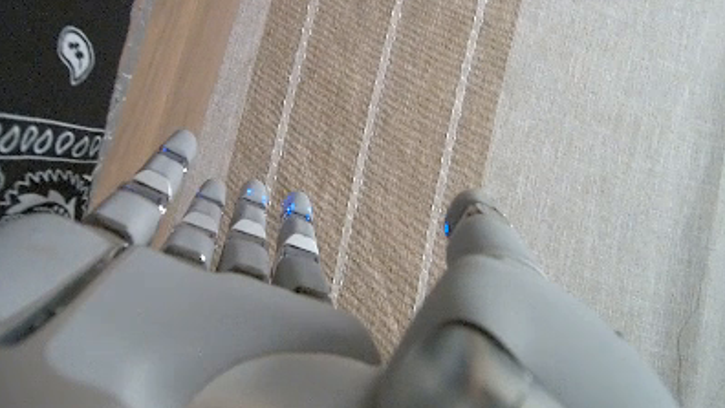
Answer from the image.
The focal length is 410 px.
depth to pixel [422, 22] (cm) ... 54.5
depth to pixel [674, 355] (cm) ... 62.1
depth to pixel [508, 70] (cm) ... 57.2
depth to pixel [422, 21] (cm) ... 54.5
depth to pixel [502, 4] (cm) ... 57.2
